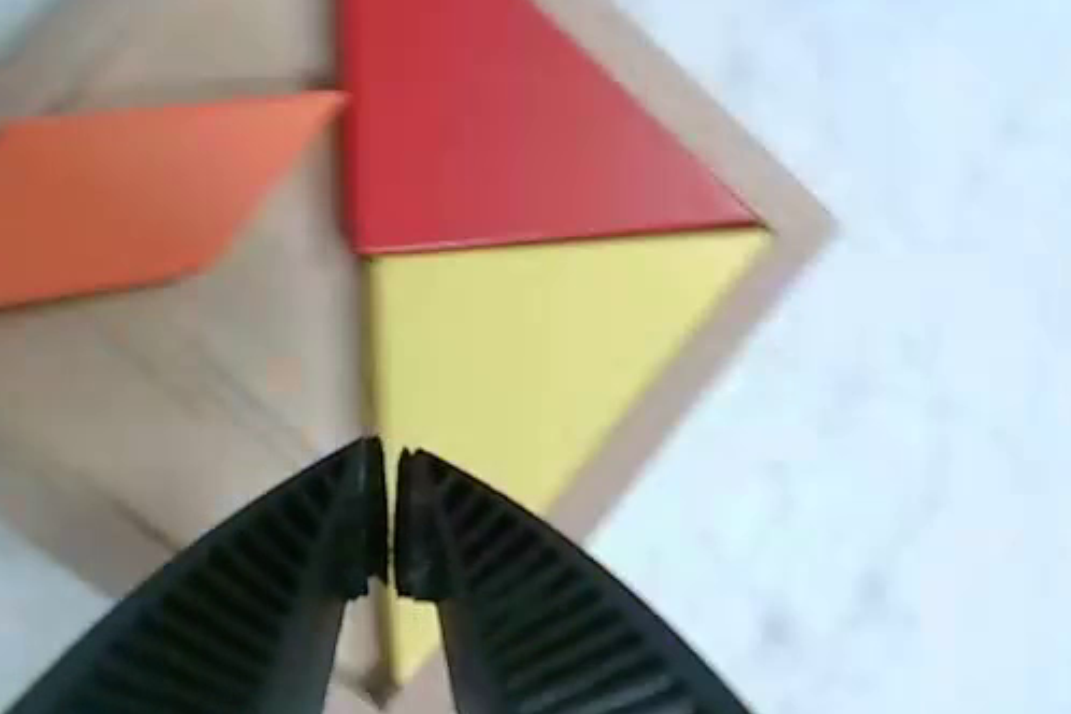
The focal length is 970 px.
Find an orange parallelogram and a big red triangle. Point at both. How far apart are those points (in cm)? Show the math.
Orange parallelogram: at (95, 207), depth ≈ 14.4 cm
Big red triangle: at (469, 100), depth ≈ 15.5 cm
Gap across the image ≈ 5.9 cm
Depth gap = 15.5 − 14.4 = 1.1 cm
Total distance = √(gap across the image² + depth gap²) = √(5.9² + 1.1²) = 6.0 cm
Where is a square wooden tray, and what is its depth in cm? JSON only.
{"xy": [181, 377], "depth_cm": 15.2}
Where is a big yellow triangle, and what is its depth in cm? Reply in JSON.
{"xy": [549, 336], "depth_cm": 15.8}
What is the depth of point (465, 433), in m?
0.156
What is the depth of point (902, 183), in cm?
17.8
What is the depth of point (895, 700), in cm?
17.6
